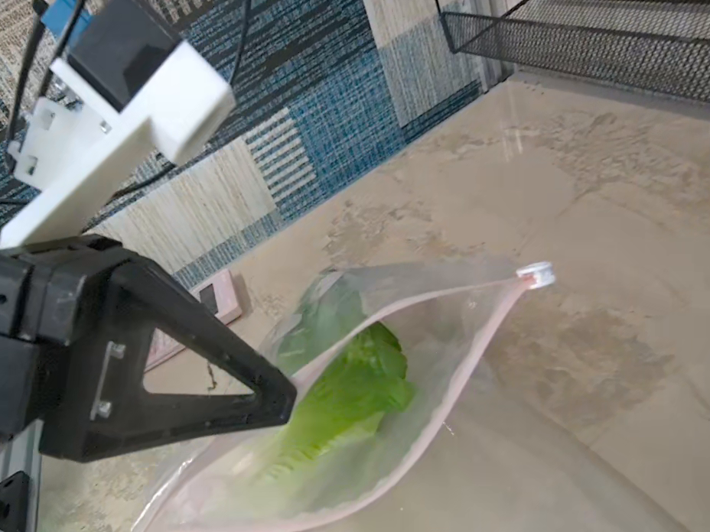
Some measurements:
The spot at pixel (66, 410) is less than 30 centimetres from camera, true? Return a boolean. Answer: true
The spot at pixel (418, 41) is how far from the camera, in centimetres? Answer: 74.0 centimetres
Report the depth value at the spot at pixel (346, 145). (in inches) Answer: 29.6 inches
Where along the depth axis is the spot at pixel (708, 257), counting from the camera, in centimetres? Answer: 40.6 centimetres
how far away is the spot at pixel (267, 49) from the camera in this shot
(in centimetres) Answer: 65.1 centimetres
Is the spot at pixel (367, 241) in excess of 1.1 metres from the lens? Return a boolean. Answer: false
